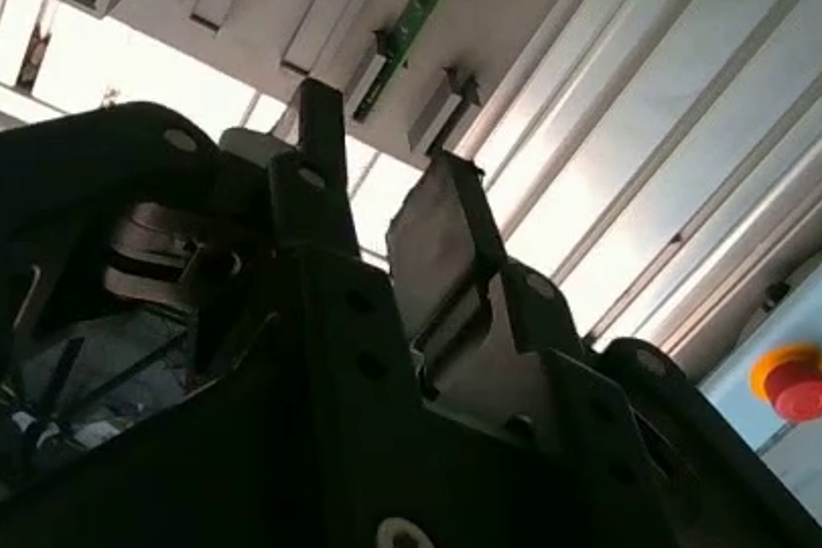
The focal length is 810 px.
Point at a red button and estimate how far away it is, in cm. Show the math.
Location: (800, 392)
Endpoints: (777, 365), (821, 416)
Size in the image = sqrt((821 - 777)**2 + (416 - 365)**2) = 67 px
Actual size ~ 3.0 cm
Distance = focal length * actual size / size in the image = 810 * 3.0 / 67 = 36.3 cm
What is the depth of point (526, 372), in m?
0.10
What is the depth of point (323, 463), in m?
0.07
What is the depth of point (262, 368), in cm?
8.6
